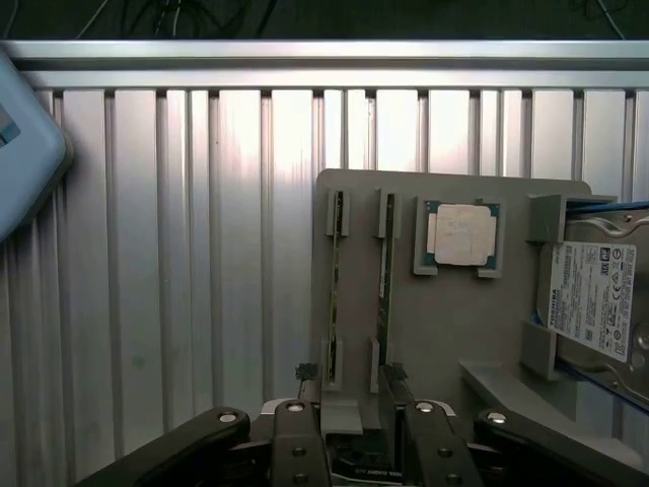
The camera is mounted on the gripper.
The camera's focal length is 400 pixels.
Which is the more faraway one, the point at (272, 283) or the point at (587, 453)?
The point at (272, 283).
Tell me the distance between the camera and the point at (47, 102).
30.2 cm.
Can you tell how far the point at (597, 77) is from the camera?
30.1 cm.
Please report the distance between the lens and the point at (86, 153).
30.4 cm.
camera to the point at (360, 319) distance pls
30.1 cm.
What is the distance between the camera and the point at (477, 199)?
29.5 cm.
